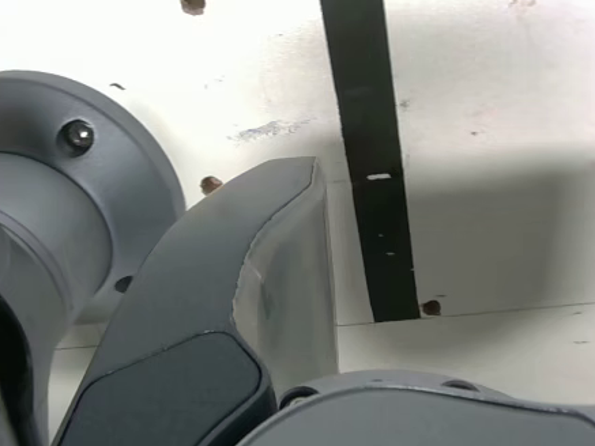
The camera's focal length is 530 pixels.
Measure how far the spot at (x=90, y=327) and the spot at (x=425, y=161) are from each other. (in inches)
6.5 inches.
How far does the spot at (x=425, y=161) lie from the point of view of this shot, in inches?
7.6 inches.
Guess how far the spot at (x=248, y=363) is from the lens. (in inches)
2.8 inches.
Checking: how far is the spot at (x=136, y=26) from my camera right now, in inches?
7.0 inches.
Where along the depth axis is the spot at (x=90, y=327), counting from the camera, in inches?
9.7 inches.
Please report the distance between the lens and the spot at (x=519, y=117). (in inches)
7.1 inches.
Let me know the depth of the spot at (x=211, y=80). (in inches)
7.3 inches.
What's the length of the vector from the spot at (x=248, y=363) to the spot at (x=211, y=80), in inches?
5.3 inches.
